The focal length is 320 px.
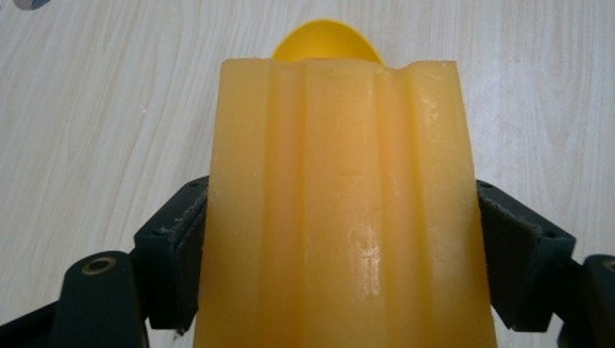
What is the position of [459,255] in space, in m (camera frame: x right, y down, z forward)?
(0.035, 0.019, 0.073)

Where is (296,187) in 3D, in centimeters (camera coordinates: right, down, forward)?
(-0.3, 0.3, 7.7)

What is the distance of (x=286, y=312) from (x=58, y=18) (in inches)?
14.13

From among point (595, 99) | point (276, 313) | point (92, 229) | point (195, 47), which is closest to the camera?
point (276, 313)

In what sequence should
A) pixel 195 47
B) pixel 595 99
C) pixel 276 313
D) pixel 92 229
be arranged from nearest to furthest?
pixel 276 313
pixel 595 99
pixel 92 229
pixel 195 47

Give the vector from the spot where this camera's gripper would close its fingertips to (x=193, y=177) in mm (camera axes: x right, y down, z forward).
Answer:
(-94, -5, 118)

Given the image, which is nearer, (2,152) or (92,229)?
(92,229)

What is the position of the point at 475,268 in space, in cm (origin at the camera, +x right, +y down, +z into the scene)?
(3.9, 2.2, 7.3)

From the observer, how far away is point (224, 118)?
0.268 feet

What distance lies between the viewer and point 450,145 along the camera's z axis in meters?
0.079

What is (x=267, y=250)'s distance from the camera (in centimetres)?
7.4

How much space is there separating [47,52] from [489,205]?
14.32 inches

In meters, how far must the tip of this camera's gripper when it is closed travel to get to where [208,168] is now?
0.145

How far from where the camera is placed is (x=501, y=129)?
0.211 m

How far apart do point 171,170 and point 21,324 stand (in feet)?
0.620

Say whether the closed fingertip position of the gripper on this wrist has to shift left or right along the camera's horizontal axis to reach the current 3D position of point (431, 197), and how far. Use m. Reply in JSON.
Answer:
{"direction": "right", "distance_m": 0.020}

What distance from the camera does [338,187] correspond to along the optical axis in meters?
0.076

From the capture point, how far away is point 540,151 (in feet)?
0.671

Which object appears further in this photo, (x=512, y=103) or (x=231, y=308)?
(x=512, y=103)

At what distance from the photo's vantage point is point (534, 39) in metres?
0.222

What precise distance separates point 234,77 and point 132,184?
0.193 meters

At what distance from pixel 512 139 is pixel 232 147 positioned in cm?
20.3

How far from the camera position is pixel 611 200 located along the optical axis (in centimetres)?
19.2

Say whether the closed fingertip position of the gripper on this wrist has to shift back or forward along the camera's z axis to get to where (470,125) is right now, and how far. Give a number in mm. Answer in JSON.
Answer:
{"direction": "forward", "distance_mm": 101}

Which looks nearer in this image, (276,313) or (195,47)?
(276,313)

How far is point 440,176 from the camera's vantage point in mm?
77

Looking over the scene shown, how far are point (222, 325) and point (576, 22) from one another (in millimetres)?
294
